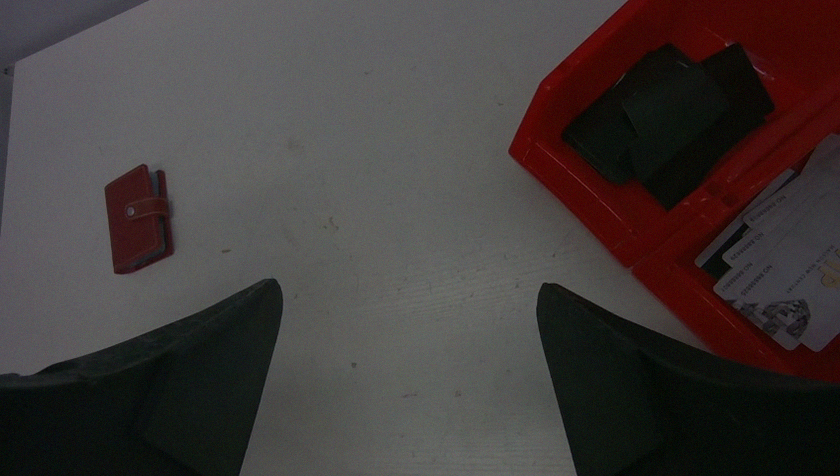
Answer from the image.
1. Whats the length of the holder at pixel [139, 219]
11.2 cm
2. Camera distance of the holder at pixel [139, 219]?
46.7 cm
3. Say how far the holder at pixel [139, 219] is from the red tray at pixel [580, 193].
45.0 cm
